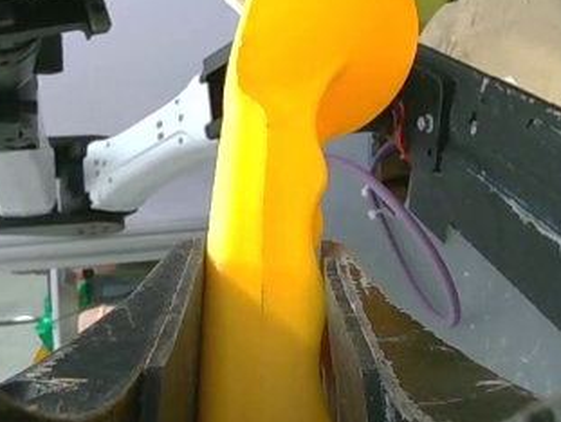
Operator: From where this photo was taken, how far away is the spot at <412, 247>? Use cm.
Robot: roughly 56.9 centimeters
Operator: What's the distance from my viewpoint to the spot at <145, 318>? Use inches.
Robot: roughly 4.0 inches
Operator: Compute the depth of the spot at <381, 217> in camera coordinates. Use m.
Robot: roughly 0.622 meters
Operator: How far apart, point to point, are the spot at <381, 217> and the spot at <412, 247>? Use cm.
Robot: roughly 6.1 centimeters
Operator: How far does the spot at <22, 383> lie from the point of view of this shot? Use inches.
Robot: roughly 3.1 inches
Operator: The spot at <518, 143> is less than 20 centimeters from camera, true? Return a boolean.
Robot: false
